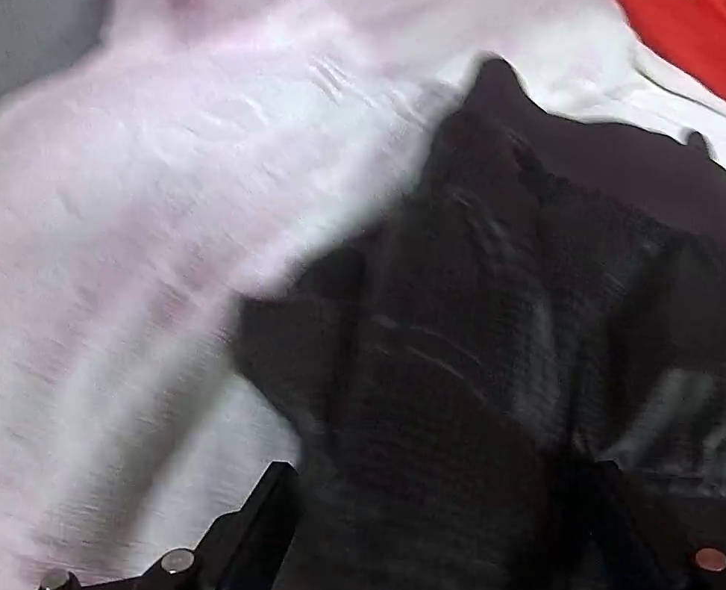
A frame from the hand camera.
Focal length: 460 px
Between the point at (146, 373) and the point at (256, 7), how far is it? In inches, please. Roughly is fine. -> 9 inches
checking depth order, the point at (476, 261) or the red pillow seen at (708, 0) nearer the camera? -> the point at (476, 261)
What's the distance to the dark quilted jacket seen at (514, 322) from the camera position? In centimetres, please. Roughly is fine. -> 11 centimetres
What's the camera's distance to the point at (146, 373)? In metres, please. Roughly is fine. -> 0.13 metres
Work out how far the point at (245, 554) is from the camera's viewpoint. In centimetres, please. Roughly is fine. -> 7 centimetres
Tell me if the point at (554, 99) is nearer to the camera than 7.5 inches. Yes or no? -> no
